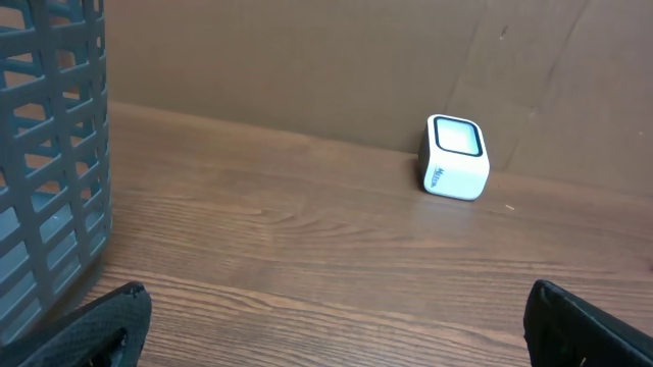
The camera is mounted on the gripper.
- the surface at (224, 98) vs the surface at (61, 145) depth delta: 17 inches
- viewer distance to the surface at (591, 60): 20 inches
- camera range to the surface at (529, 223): 19 inches
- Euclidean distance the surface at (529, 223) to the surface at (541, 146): 8 inches
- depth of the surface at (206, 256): 13 inches
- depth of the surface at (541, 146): 23 inches
